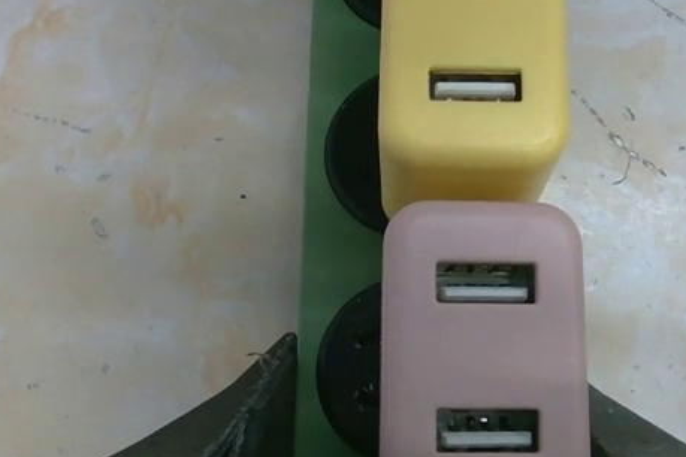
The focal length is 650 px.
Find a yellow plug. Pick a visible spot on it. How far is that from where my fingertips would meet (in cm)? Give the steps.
Where the fingertips would meet: pixel (414, 354), depth ~ 14.9 cm
Yellow plug: pixel (476, 97), depth ~ 8.8 cm
Ahead = object depth - fingertip depth = 8.8 - 14.9 = -6.1 cm
Right of the fingertips ~ 0.8 cm
Down from the fingertips ~ -4.3 cm
Straight-line distance = sqrt(ahead**2 + right**2 + down**2) = sqrt((-6.1)**2 + 0.8**2 + (-4.3)**2) = 7.5 cm
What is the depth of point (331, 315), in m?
0.127
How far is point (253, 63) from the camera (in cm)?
16.9
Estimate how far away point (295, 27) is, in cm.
17.0
